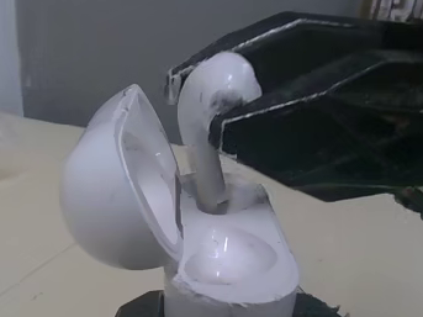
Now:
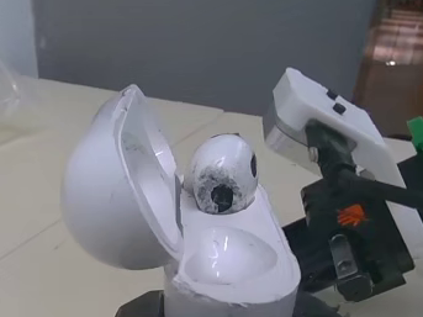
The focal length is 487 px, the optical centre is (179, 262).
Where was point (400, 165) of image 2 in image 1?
moved
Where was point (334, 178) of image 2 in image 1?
moved
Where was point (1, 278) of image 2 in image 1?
out of view
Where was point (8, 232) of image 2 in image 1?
out of view
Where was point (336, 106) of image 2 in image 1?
moved
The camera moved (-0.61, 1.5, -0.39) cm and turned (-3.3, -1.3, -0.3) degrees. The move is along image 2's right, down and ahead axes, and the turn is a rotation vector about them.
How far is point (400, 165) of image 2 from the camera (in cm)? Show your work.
Same point in image 1: it moved, so can't triangulate
Depth ~ 21.8 cm
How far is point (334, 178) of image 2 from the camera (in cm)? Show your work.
Same point in image 1: it moved, so can't triangulate
Depth ~ 17.7 cm
